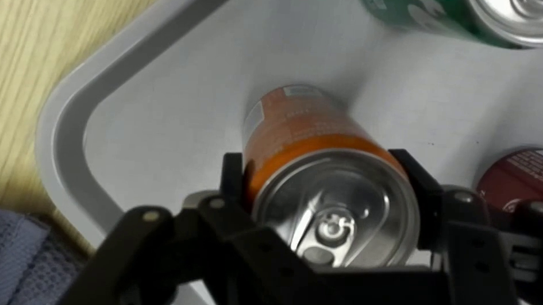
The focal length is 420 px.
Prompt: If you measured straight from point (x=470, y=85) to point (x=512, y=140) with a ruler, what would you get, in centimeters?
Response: approx. 4.1 cm

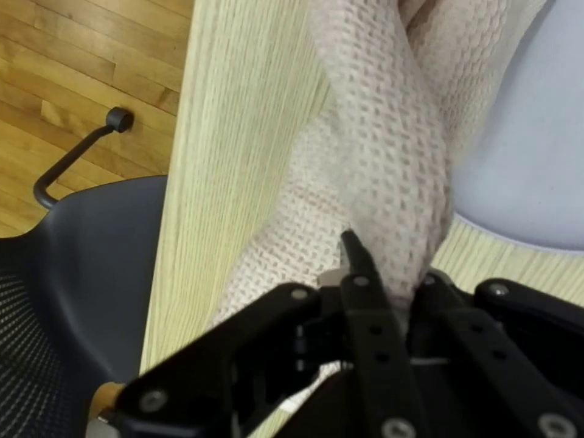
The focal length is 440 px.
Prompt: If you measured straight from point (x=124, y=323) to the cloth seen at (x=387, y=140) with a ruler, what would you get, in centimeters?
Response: approx. 82.0 cm

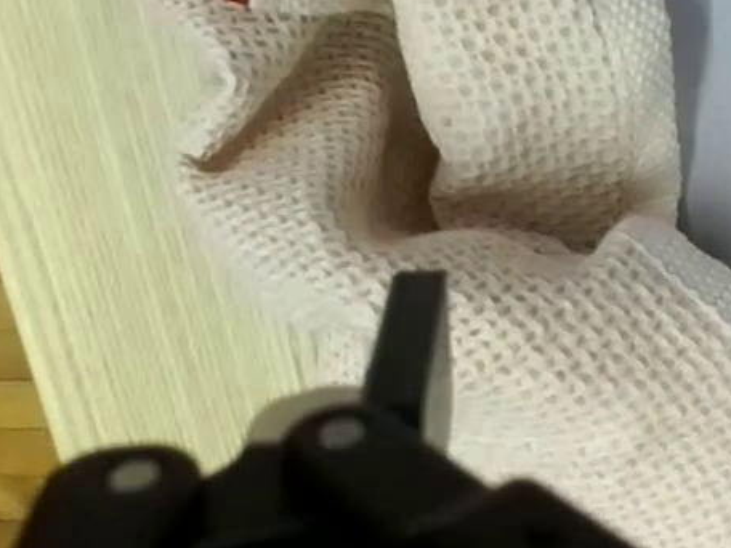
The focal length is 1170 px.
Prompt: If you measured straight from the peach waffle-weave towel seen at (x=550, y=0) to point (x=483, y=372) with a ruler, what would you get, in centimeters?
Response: approx. 9.1 cm

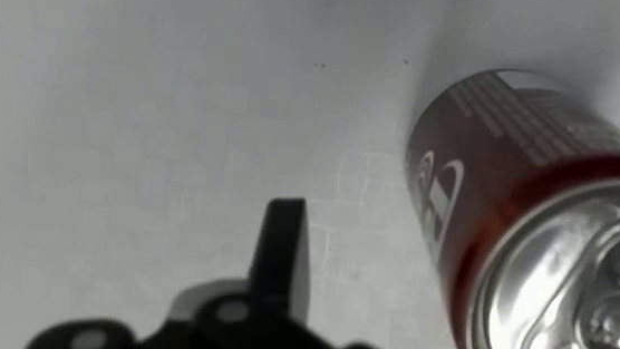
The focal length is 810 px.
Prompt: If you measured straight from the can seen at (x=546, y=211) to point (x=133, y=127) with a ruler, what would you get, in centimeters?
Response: approx. 13.9 cm

